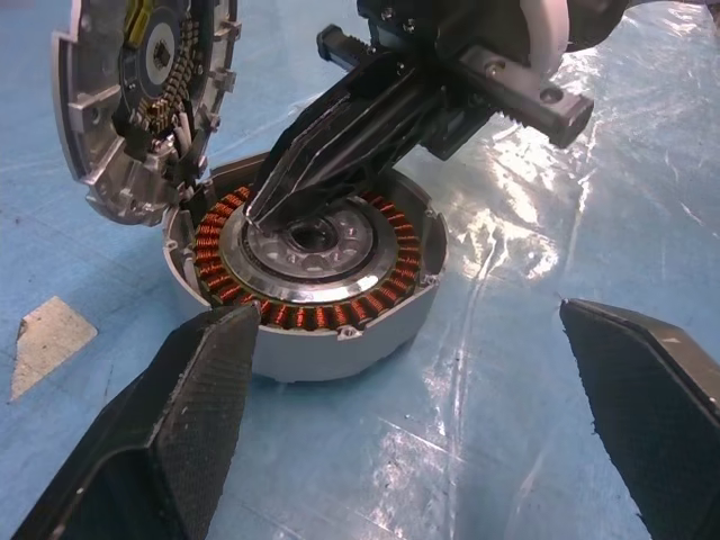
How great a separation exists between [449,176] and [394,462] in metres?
0.16

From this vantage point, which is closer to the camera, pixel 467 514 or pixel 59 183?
pixel 467 514

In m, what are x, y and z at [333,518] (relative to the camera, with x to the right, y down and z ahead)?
(-0.007, 0.066, 0.121)

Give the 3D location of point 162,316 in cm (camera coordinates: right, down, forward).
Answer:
(-7.1, 1.4, 15.8)

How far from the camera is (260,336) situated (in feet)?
0.41

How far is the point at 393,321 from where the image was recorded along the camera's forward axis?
133 millimetres

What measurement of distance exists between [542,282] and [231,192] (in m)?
0.14

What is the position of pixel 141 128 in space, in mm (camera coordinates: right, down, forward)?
(-56, -38, 113)

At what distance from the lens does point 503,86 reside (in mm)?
121

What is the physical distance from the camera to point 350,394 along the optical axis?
14.7cm

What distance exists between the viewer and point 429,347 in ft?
0.54

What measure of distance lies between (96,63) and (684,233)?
268 millimetres

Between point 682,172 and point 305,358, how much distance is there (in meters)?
0.28

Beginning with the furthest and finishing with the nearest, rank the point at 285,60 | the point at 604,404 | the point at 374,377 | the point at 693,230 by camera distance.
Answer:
the point at 285,60
the point at 693,230
the point at 374,377
the point at 604,404

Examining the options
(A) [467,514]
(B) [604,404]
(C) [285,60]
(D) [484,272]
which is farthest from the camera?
(C) [285,60]

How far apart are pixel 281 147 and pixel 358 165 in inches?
1.02

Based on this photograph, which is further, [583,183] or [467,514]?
[583,183]

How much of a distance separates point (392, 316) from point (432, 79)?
7.5cm

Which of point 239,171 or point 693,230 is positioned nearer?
point 239,171

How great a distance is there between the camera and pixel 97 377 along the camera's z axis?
0.14 m

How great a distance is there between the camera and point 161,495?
0.199 ft

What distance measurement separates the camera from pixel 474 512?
0.412 feet

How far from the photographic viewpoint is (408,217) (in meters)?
0.17
